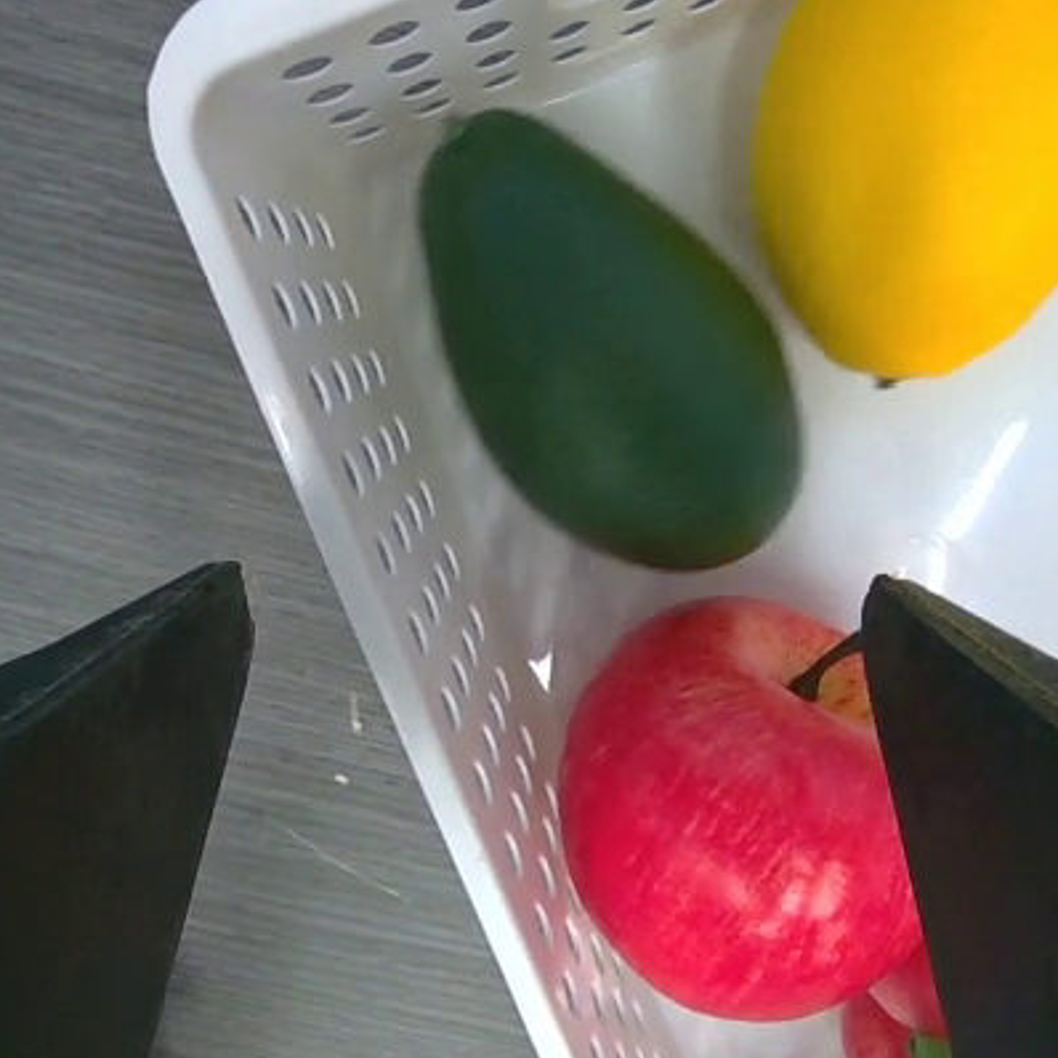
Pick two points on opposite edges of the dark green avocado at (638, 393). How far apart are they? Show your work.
Real span ≈ 10.1 cm
Edges: (421, 176), (774, 530)
Span in the image = √((774 - 421)² + (530 - 176)²) = 500 px
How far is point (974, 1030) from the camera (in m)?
0.109
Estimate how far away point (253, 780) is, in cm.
25.7
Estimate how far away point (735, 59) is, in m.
0.229
